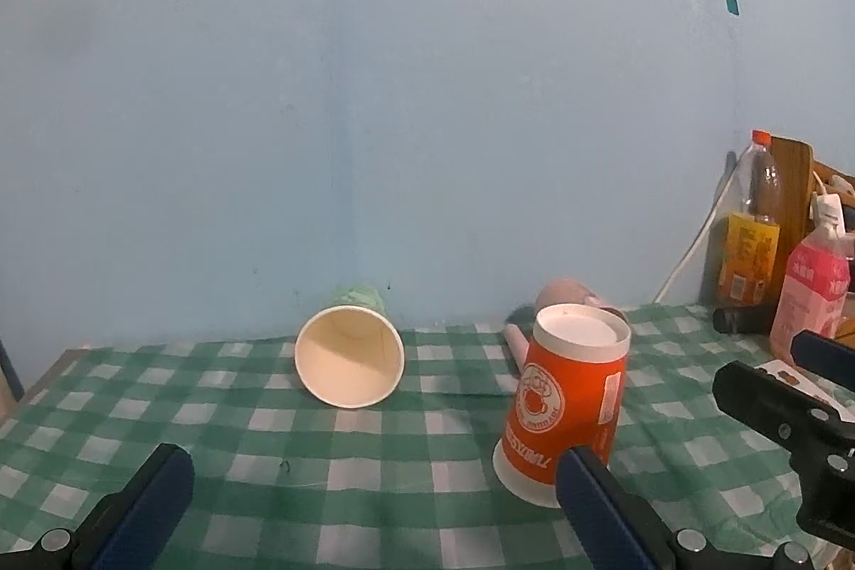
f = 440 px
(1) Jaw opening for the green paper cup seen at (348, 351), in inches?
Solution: about 3.5 inches
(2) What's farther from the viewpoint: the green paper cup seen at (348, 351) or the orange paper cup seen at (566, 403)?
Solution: the green paper cup
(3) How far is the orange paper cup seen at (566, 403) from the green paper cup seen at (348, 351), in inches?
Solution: about 8.5 inches
